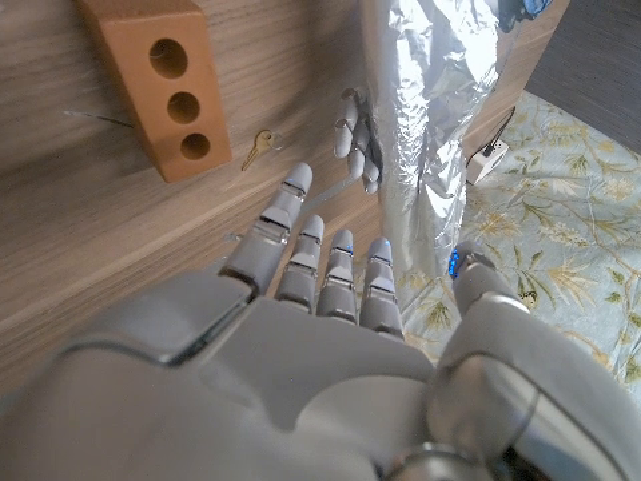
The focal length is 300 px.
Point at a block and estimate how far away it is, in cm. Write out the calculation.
Pixel: (158, 80)
Edges: (126, 93), (211, 52)
Size in the image = √((211 − 126)² + (93 − 52)²) = 94 px
True size ≈ 5.4 cm
Depth = focal length × true size / size in the image = 300 × 5.4 / 94 = 17.2 cm
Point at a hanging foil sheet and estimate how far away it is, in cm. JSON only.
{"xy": [432, 120], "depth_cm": 23.5}
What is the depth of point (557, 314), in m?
0.58
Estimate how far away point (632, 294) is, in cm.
59.8
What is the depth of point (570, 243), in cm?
66.9
